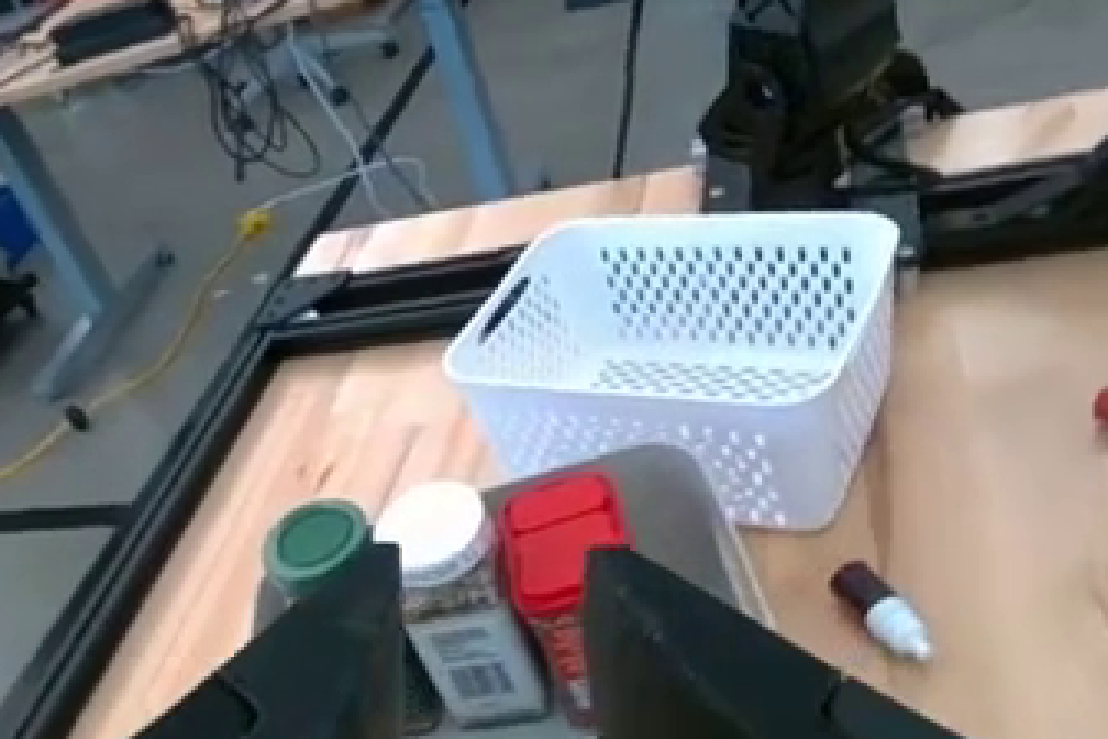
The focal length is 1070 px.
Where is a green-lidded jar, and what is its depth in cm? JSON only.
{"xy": [321, 532], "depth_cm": 42.6}
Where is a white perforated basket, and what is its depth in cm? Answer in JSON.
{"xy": [674, 328], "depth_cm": 61.3}
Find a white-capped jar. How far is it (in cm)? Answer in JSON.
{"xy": [433, 522], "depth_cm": 41.2}
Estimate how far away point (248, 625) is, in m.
0.567
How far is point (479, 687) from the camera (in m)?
0.441
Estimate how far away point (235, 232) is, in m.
3.254
